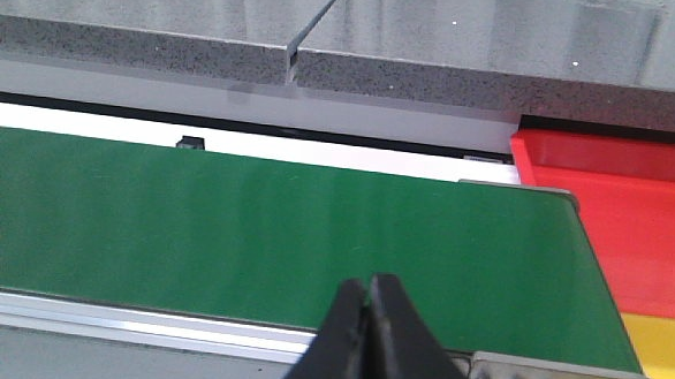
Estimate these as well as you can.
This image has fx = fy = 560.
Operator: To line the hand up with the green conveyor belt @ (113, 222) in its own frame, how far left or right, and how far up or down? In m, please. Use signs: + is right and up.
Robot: [-0.140, -0.067]
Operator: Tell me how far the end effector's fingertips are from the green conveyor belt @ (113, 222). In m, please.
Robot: 0.241
